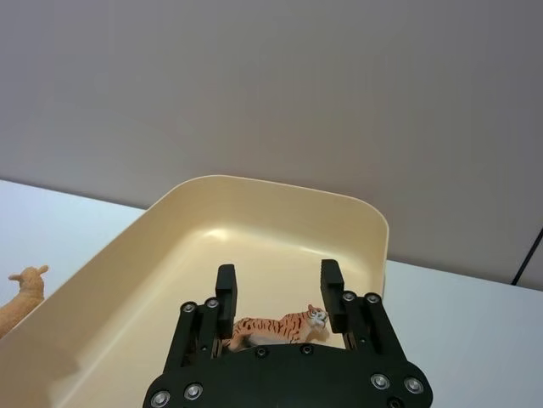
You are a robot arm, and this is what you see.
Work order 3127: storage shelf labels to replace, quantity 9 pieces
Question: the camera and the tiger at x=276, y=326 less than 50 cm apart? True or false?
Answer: True.

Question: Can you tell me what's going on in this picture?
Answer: A black gripper is reaching into a cream plastic bin with a toy tiger between its fingers, while a tan toy animal is partly visible off to the left.

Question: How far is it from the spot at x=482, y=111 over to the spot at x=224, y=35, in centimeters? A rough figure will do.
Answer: It comes to 23 cm.

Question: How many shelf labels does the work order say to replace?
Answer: The work order says to replace 9 pieces.

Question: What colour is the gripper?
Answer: Black

